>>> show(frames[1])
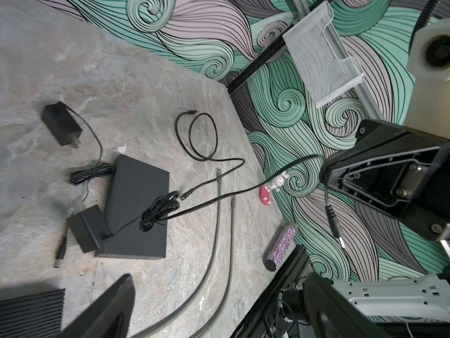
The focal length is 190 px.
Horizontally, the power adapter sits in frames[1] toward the left.
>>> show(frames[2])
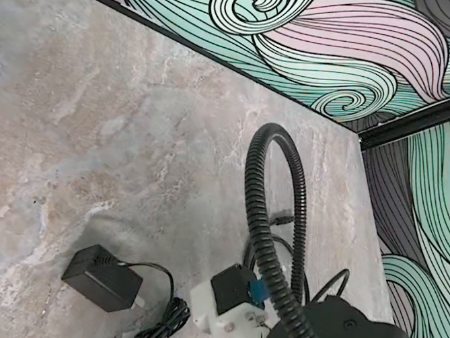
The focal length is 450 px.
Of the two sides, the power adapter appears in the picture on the left.
